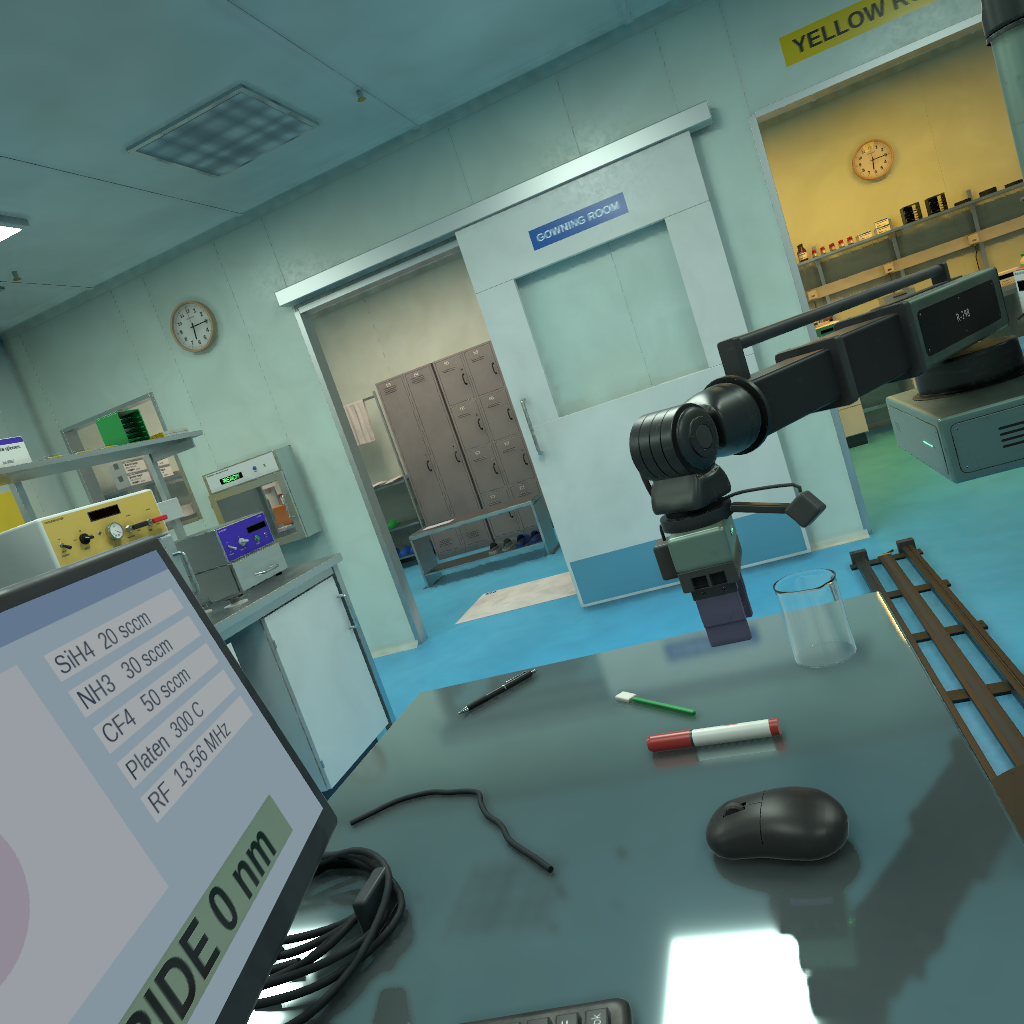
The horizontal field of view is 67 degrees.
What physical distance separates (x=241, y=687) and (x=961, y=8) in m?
4.103

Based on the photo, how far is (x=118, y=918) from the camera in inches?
16.69

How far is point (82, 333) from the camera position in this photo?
483.7 cm

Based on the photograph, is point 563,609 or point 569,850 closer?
point 569,850

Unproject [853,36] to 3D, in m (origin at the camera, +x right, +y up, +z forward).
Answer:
(1.518, 2.114, 3.403)

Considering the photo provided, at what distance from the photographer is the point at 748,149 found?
3.614 meters

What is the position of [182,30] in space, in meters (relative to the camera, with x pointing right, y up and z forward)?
(-1.084, 1.585, 2.520)

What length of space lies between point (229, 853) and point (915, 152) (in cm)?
717.9

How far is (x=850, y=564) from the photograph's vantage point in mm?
3532

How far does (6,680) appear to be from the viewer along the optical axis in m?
0.438

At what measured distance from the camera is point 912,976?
17.89 inches

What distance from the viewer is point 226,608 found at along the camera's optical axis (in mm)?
2635

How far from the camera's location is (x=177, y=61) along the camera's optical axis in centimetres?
268.1

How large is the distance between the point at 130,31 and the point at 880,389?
597.5 centimetres

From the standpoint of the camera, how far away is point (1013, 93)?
0.918 meters

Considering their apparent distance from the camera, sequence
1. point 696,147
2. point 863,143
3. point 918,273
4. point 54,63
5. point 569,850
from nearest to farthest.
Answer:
point 569,850 → point 918,273 → point 54,63 → point 696,147 → point 863,143

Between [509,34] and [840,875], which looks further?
[509,34]

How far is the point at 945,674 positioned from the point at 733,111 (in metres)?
2.706

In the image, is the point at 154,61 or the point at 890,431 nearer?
the point at 154,61

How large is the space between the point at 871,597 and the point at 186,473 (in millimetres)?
4626

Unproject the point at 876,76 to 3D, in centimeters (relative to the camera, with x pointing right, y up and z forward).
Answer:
(285.8, 341.5, 600.3)

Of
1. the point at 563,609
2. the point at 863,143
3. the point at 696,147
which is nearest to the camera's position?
the point at 696,147

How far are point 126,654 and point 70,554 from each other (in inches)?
72.61
